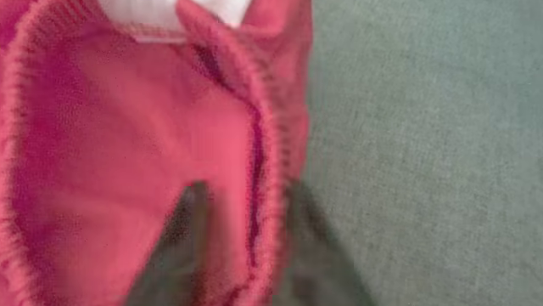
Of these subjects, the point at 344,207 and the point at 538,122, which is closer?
the point at 344,207

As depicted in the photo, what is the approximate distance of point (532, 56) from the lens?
20.6 centimetres

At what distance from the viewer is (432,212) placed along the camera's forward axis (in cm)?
15.4

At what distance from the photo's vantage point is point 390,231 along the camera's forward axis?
14.9 cm

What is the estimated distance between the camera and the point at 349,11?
0.224 metres

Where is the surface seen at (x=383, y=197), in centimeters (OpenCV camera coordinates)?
(4.2, 1.7, 15.7)

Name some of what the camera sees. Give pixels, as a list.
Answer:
- ribbed red hem (265,112)

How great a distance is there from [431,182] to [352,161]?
0.031m

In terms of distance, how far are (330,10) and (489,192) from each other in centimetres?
12.2

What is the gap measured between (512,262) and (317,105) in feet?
0.306

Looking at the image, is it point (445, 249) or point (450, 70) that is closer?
point (445, 249)

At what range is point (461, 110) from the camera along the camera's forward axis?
0.605 feet

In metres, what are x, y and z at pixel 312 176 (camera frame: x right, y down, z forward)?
(0.016, 0.009, 0.161)

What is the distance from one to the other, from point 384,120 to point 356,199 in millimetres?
42

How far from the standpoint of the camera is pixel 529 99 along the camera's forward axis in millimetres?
190

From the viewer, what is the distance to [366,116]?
0.179 meters

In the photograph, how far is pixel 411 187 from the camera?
0.160m
